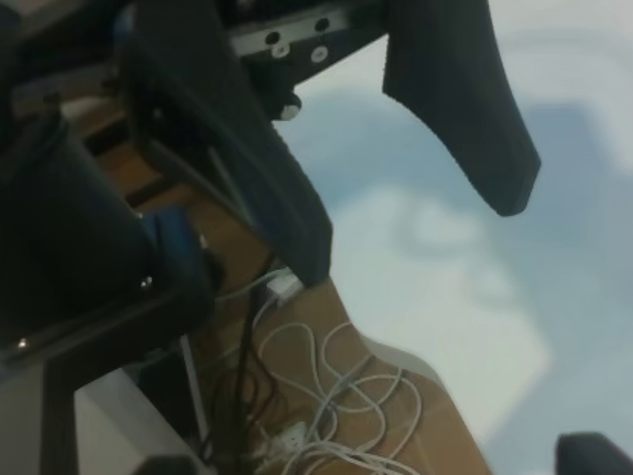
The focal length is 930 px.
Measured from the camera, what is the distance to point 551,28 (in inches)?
21.25

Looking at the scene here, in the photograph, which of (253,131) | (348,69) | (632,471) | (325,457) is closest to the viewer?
(632,471)

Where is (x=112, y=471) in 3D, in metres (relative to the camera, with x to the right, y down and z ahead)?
(-0.249, 0.286, 1.150)

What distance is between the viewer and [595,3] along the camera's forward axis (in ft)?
1.77

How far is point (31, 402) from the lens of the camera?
1.383 feet

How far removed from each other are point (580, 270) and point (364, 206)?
0.438 ft

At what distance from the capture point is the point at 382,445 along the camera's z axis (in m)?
1.22

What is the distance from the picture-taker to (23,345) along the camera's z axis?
0.47 m

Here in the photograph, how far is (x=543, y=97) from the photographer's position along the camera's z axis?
49.7cm

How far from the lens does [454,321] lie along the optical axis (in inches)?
16.02

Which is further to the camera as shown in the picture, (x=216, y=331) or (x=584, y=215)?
(x=216, y=331)

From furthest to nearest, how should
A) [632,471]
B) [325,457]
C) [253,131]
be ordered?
1. [325,457]
2. [253,131]
3. [632,471]

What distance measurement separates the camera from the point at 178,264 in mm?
481

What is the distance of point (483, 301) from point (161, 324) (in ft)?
0.53

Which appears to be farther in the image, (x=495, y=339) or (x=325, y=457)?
(x=325, y=457)

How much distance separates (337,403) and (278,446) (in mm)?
102

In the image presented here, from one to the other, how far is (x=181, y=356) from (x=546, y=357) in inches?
46.70

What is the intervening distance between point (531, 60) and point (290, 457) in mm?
865

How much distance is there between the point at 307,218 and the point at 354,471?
103.7cm

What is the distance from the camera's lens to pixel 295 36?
269 mm

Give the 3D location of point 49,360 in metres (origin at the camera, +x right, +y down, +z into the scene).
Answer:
(-0.126, 0.058, 0.446)

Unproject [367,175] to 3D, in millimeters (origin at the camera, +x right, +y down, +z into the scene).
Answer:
(28, -34, 512)

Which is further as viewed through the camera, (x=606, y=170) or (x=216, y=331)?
(x=216, y=331)
